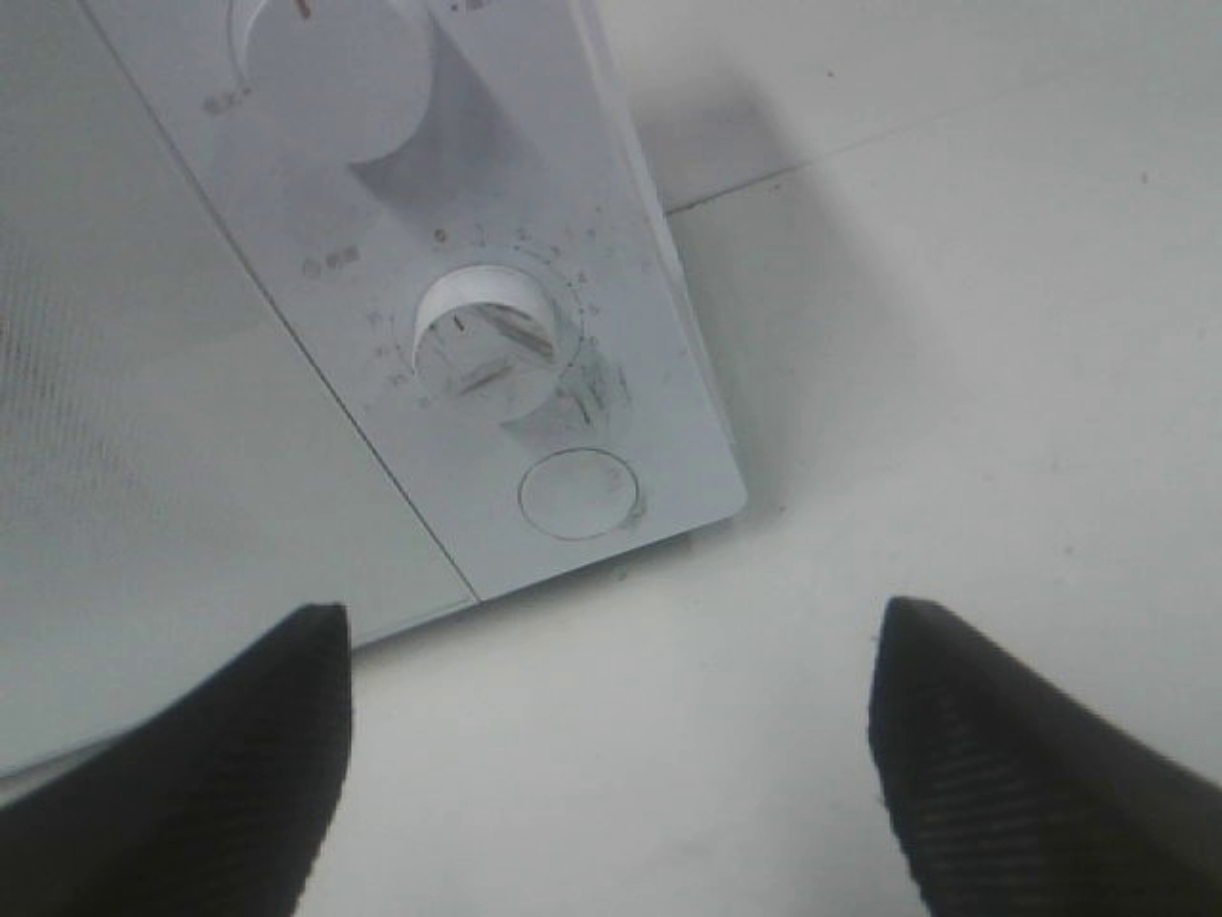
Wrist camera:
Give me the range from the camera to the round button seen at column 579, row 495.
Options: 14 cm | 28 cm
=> 28 cm
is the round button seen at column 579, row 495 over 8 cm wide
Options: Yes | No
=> No
